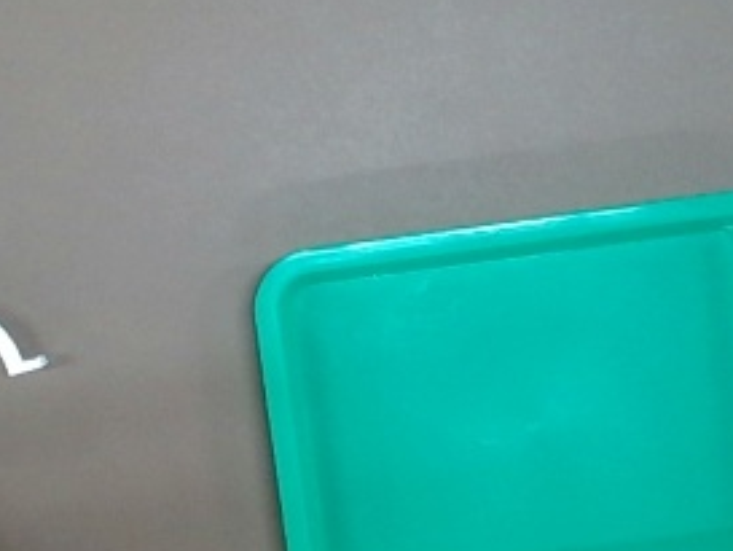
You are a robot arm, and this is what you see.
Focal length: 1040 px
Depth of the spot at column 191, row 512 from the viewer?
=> Somewhere near 653 mm.
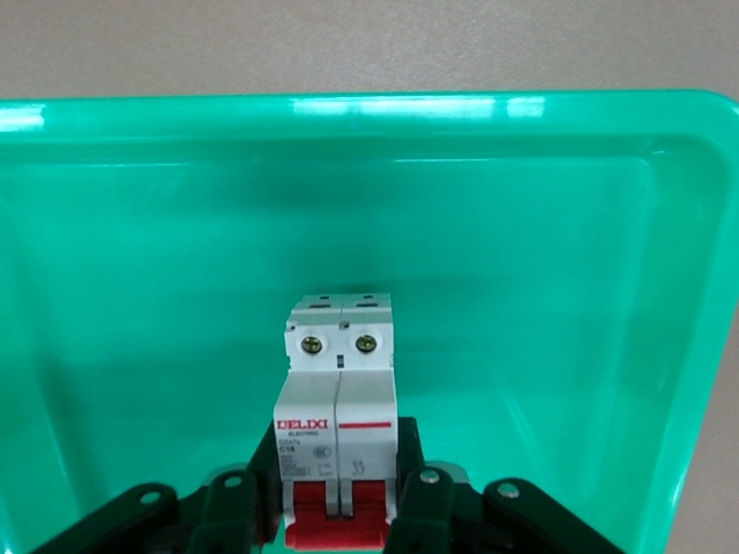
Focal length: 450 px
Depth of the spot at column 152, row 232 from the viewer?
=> Somewhere near 192 mm.
